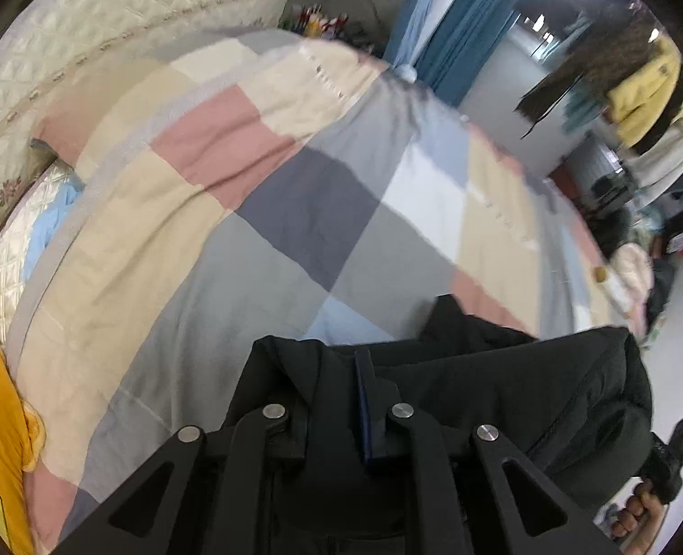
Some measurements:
Depth of the spot at (242, 346) from the viewer?
=> About 248 mm.
Is the spot at (436, 274) located more distant from the camera compared to the spot at (266, 270)? Reply YES or NO.
=> YES
Of the spot at (143, 153) and the spot at (483, 315), which is a longer way from the camera?
=> That's the spot at (483, 315).
is the spot at (543, 160) nearer to camera compared to the spot at (127, 131)
Reply YES or NO.
=> NO
